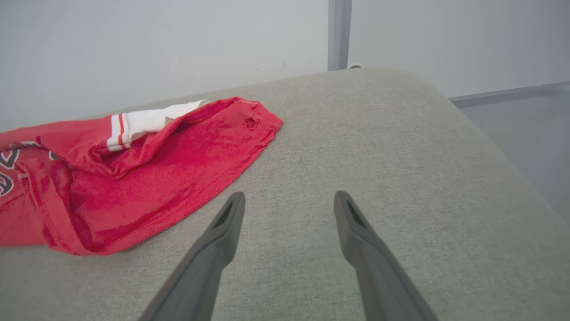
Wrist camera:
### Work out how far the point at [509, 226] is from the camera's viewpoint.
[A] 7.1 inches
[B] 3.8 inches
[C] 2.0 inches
A

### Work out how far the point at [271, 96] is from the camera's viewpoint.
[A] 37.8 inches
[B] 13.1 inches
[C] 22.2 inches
B

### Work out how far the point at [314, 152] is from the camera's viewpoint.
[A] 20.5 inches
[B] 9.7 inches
B

